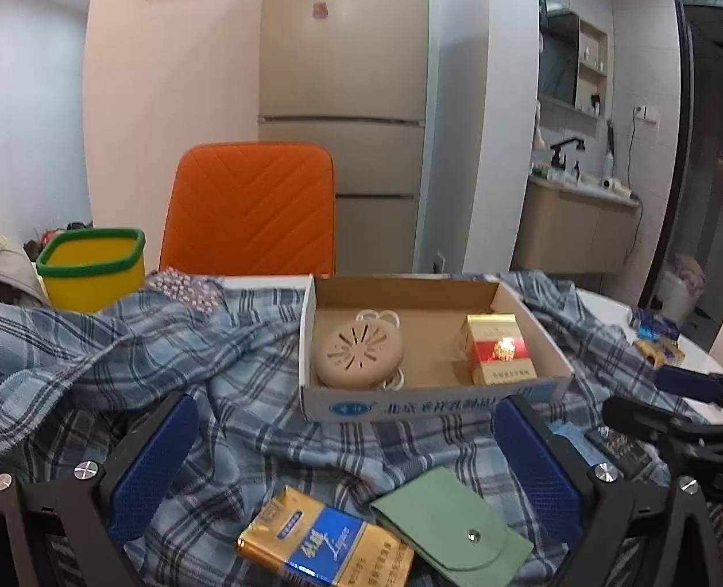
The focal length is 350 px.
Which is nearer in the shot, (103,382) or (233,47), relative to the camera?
(103,382)

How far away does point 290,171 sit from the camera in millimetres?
630

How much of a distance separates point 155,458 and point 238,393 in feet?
0.710

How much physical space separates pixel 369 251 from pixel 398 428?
3.134ft

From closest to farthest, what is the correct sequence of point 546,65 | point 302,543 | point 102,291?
point 302,543 < point 102,291 < point 546,65

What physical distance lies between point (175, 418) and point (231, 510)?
0.132 metres

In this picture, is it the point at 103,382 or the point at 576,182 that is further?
the point at 576,182

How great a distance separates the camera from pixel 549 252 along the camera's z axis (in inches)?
55.59

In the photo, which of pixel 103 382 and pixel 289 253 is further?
pixel 289 253

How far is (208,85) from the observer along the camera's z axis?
122.3cm

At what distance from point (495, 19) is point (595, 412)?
1.322 metres

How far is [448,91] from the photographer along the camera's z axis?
1336 millimetres

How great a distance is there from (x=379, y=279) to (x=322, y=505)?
0.276m

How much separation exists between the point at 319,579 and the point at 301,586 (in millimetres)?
11

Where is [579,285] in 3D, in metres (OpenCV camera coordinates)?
(1.483, -0.054, 2.073)

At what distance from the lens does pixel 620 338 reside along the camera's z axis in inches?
14.14

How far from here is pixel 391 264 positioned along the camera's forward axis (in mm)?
1224

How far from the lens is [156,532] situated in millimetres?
143

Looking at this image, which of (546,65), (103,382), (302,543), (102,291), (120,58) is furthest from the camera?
(546,65)

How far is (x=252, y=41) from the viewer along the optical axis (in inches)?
46.06

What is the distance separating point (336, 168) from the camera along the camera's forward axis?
102.9cm

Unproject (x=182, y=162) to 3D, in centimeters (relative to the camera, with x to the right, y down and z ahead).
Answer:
(-37.2, -27.8, 63.6)

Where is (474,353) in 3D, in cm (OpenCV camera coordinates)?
(10.2, 5.4, 30.6)
